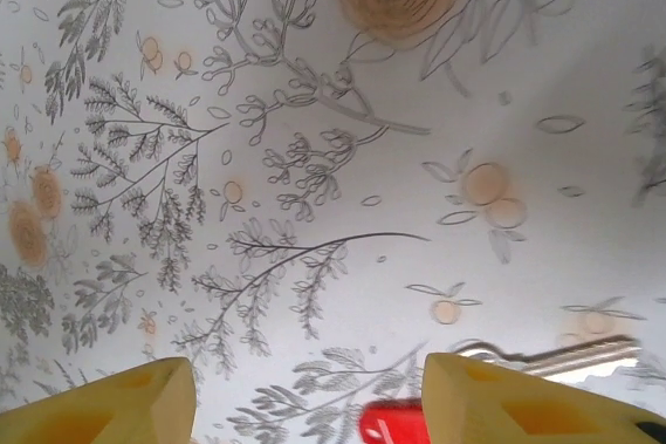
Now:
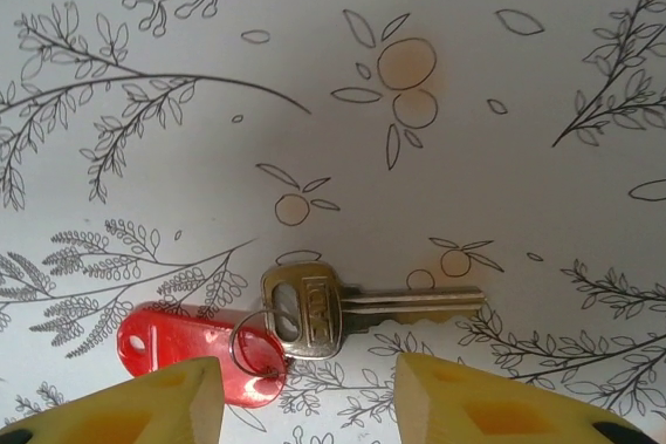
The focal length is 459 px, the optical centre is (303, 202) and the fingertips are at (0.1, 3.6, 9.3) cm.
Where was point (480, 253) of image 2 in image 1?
[616, 309]
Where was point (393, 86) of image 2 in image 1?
[482, 202]
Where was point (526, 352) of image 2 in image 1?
out of view
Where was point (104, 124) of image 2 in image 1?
[299, 287]
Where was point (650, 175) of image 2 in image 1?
out of view
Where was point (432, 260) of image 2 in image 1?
[574, 324]
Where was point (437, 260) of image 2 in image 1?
[579, 324]
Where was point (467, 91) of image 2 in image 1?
[541, 187]
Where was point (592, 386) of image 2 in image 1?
out of view
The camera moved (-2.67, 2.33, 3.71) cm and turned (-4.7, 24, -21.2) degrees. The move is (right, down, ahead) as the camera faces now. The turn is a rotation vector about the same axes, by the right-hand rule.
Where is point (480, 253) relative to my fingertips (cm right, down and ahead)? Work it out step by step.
Match in image 1: (616, 309)
Lens distortion: small
Corrected for the turn = (616, 309) rotated by (4.7, -24, 21.2) degrees = (345, 314)
Parallax in x = 345 - 480 = -135 px
Pixels from centre = 345 - 303 = 42 px
Depth = (focal length * move right - pixels from centre * move ahead) / parallax = (459 * (-2.67) - 42 * 3.71) / (-135) = (-1225.53 - 155.82) / (-135) = -1381.35 / (-135) = 10.2 cm
Right of the camera = (x - centre x) * depth / focal length = (480 - 303) * 10.2 / 459 = 3.9 cm
Down from the camera = (y - centre y) * depth / focal length = (253 - 202) * 10.2 / 459 = 1.1 cm
From the fingertips = (right, down, depth) - fingertips = (3.9, 1.1, 10.2) - (0.1, 3.6, 9.3) = (3.8, -2.5, 0.9) cm
Between the fingers? no
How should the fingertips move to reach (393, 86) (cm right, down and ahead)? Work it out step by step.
Match in image 1: (482, 202)
Lens distortion: small
Corrected for the turn = (482, 202) rotated by (4.7, -24, 21.2) degrees = (281, 192)
Parallax in x = 281 - 393 = -112 px
Pixels from centre = 281 - 303 = -22 px
Depth = (focal length * move right - pixels from centre * move ahead) / parallax = (459 * (-2.67) - (-22) * 3.71) / (-112) = (-1225.53 - (-81.62)) / (-112) = -1143.91 / (-112) = 10.2 cm
Right of the camera = (x - centre x) * depth / focal length = (393 - 303) * 10.2 / 459 = 2.0 cm
Down from the camera = (y - centre y) * depth / focal length = (86 - 202) * 10.2 / 459 = -2.6 cm
From the fingertips = (right, down, depth) - fingertips = (2.0, -2.6, 10.2) - (0.1, 3.6, 9.3) = (1.9, -6.2, 0.9) cm
Between the fingers? no
